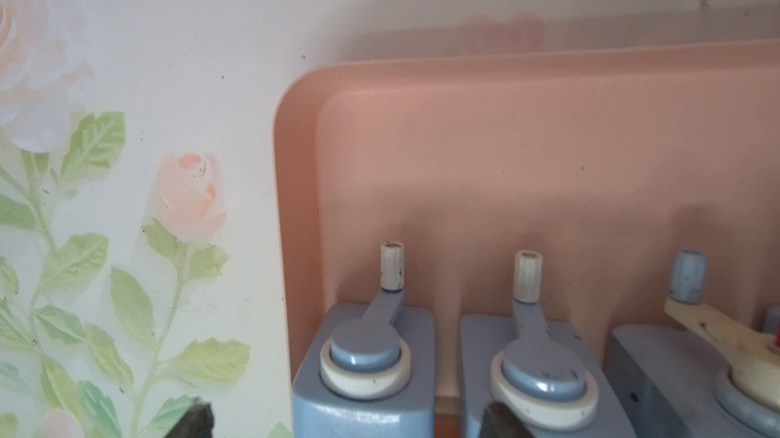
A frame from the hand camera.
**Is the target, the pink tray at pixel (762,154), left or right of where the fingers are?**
Right

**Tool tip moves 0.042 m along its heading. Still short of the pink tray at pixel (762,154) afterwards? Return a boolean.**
True

